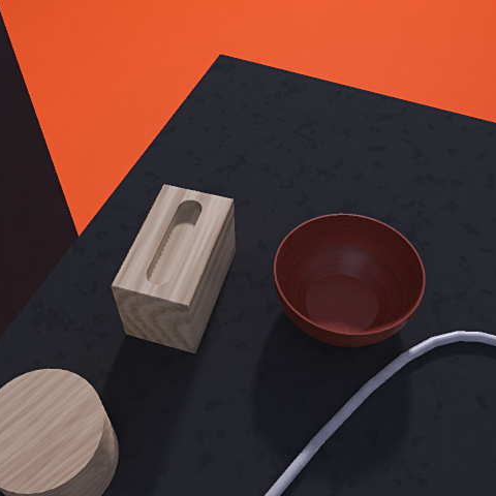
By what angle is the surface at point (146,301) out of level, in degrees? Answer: 89
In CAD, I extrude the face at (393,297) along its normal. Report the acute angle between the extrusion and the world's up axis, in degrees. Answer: 43
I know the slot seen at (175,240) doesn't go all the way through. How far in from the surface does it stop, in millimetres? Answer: 7
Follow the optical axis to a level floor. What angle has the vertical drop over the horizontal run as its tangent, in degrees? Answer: 52
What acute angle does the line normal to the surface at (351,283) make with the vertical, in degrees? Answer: 0
